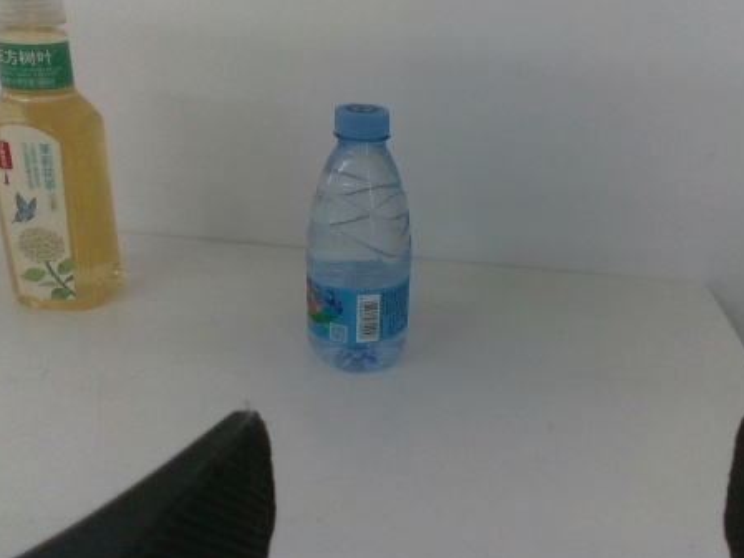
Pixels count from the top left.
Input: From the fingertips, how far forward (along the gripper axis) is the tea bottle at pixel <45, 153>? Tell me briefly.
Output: About 14 in along the axis.
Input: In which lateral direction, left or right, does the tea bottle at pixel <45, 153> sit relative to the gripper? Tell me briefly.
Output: Left for the tea bottle at pixel <45, 153>.
